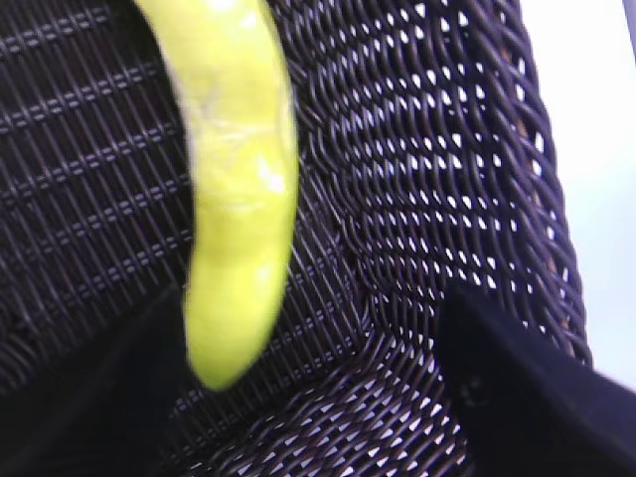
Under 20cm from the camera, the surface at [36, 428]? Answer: yep
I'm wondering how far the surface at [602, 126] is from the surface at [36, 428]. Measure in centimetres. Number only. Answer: 28.6
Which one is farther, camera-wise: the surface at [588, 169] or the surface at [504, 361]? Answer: surface at [588, 169]
